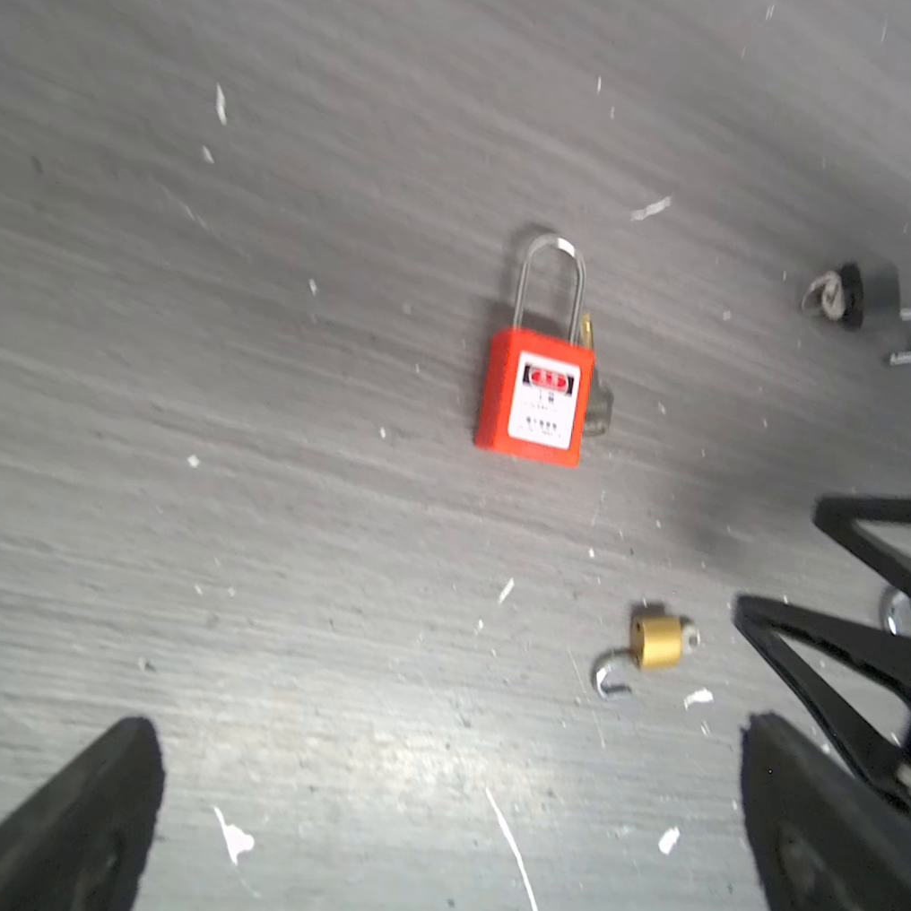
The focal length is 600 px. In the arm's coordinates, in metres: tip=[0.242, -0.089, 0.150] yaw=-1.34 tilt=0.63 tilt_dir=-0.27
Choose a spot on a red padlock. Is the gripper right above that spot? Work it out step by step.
Red padlock: pixel (538, 366)
Where the gripper would land: (314, 586)
Error right in the picture ≈ 0.083 m
Error up in the picture ≈ 0.078 m
Picture right, in the arm's axes = (cos(yaw), sin(yaw)) = (cos(-1.34), sin(-1.34)) = (0.229, -0.973)
Picture up, in the arm's axes = (-sin(yaw), cos(yaw)) = (0.973, 0.229)
Move = error right * picture right + error up * picture up = 0.083 * (0.229, -0.973) + 0.078 * (0.973, 0.229) = (0.095, -0.063) m
Goal = tip + move = (0.242, -0.089) + (0.095, -0.063) = (0.337, -0.152) m
Length of the move = sqrt(0.095^2 + (-0.063)^2) = 0.114 m
Lined up (within 0.02 m)? 0.114 >= 0.02, so no
